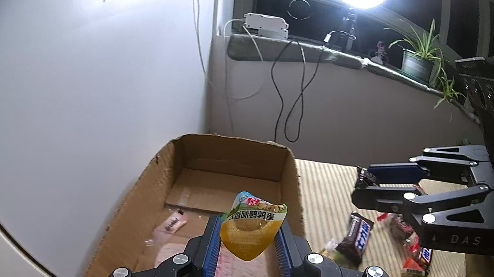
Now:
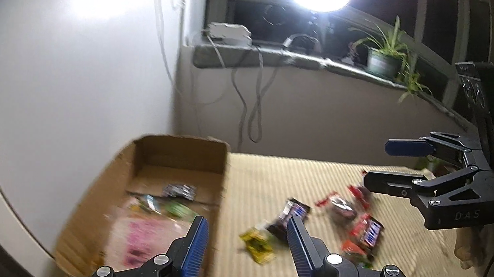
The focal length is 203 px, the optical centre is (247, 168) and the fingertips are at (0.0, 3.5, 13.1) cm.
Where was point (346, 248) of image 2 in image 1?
[407, 265]
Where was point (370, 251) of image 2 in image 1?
[426, 267]
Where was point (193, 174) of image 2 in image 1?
[245, 181]
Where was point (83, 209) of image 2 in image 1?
[114, 232]
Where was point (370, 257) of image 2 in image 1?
[426, 273]
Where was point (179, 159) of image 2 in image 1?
[227, 164]
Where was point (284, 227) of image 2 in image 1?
[355, 247]
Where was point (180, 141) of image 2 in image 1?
[230, 142]
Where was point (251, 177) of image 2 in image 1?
[307, 186]
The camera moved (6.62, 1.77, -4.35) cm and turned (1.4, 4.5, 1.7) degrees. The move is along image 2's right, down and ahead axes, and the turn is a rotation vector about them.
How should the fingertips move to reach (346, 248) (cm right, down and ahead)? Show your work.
In image 1: (407, 265)
Lens distortion: too large to triangulate
Estimated depth: about 23.3 cm
Right of the camera: about 13.2 cm
Down from the camera: about 10.7 cm
From the fingertips = (right, down, depth) - fingertips = (13.2, 10.7, 23.3) - (0.0, 3.5, 13.1) = (13.2, 7.2, 10.2) cm
Between the fingers? no
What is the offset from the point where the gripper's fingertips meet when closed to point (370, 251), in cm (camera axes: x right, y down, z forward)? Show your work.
In image 1: (426, 267)
Lens distortion: too large to triangulate
Estimated depth: about 23.1 cm
Right of the camera: about 17.3 cm
Down from the camera: about 11.8 cm
From the fingertips = (right, down, depth) - fingertips = (17.3, 11.8, 23.1) - (0.0, 3.5, 13.1) = (17.3, 8.3, 10.0) cm
Between the fingers? no
